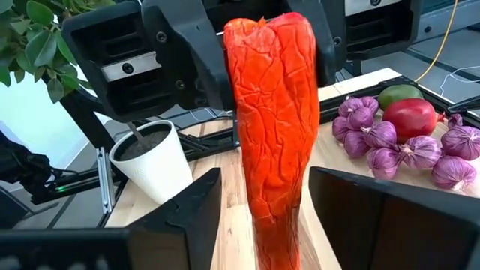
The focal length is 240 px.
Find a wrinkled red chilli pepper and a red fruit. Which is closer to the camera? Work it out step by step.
Wrinkled red chilli pepper: at (271, 48), depth: about 7.9 cm
Red fruit: at (410, 113), depth: about 40.7 cm
Depths: 7.9 < 40.7
Closer to the camera: wrinkled red chilli pepper
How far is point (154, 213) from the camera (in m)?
0.06
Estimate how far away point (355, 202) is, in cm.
7.1
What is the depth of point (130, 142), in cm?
49.7
